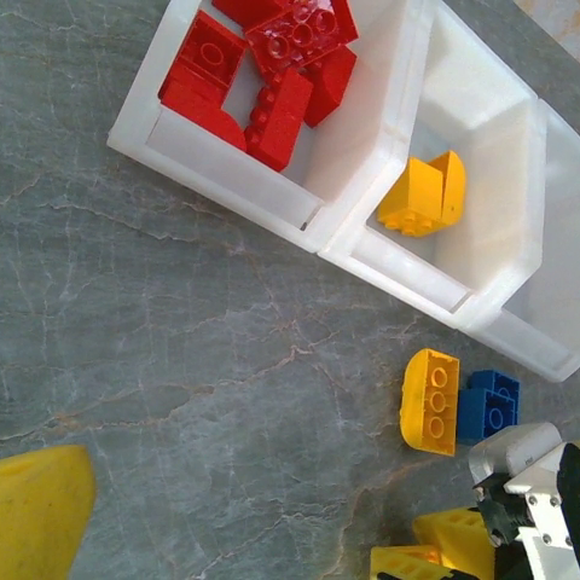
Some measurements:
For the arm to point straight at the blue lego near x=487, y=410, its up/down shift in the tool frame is 5in down.
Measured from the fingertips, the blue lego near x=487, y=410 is 10in away.
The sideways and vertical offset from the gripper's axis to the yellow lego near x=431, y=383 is 3in to the right and 5in down.
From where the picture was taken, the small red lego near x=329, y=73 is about 12in away.
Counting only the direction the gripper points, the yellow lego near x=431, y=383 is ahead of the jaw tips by 7in.
